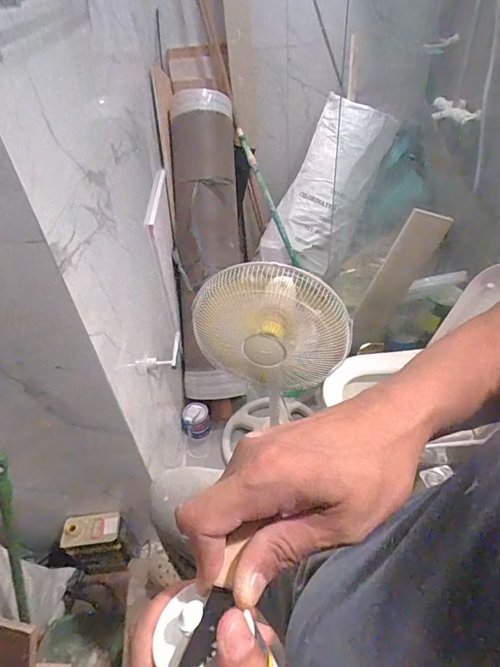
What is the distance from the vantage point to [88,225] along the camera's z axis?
86.0 centimetres

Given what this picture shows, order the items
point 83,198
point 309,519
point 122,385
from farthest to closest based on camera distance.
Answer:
point 122,385, point 83,198, point 309,519

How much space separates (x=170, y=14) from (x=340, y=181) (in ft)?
3.151

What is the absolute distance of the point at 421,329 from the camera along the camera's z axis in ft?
6.200

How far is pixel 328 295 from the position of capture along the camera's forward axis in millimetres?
1070

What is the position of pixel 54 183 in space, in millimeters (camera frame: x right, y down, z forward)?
(-327, -251, 699)

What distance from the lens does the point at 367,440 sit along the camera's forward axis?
0.733ft

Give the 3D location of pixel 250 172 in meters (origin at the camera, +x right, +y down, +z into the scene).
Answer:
(0.002, -0.709, 1.842)

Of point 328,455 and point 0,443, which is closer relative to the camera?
point 328,455

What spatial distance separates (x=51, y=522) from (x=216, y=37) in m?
1.977

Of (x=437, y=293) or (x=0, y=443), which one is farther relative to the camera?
(x=437, y=293)

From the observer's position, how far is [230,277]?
108.2cm

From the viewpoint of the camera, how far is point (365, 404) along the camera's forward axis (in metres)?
0.251

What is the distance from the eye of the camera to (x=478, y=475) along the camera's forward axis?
0.257 metres

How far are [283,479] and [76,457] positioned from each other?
1200mm

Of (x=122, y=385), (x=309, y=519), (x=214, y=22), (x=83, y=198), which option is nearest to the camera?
(x=309, y=519)

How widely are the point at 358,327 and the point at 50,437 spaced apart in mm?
1323

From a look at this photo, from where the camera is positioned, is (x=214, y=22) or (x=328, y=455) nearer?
(x=328, y=455)

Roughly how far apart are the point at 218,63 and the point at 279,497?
2.093 meters

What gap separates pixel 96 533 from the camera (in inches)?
49.85

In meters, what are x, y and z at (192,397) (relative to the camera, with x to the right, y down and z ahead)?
(-0.246, 0.273, 1.779)

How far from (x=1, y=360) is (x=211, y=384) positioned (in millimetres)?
1029

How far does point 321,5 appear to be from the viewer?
1649mm
